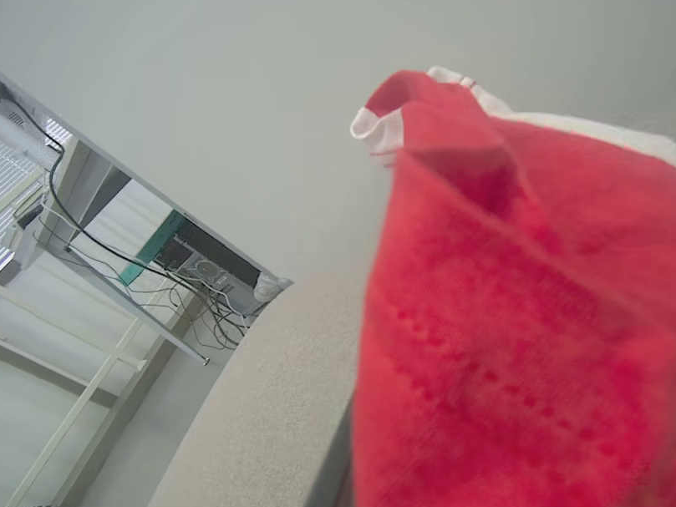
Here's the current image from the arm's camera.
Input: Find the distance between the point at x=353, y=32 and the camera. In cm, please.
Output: From the lens, the point at x=353, y=32 is about 56.6 cm away.
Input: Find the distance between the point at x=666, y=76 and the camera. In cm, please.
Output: From the lens, the point at x=666, y=76 is about 43.3 cm away.
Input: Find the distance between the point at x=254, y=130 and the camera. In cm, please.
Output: From the lens, the point at x=254, y=130 is about 73.9 cm away.
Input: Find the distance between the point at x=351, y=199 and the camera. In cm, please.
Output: From the lens, the point at x=351, y=199 is about 76.8 cm away.
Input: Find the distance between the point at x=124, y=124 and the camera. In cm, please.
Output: From the lens, the point at x=124, y=124 is about 83.0 cm away.
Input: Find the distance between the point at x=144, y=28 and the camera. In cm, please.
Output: From the lens, the point at x=144, y=28 is about 67.7 cm away.
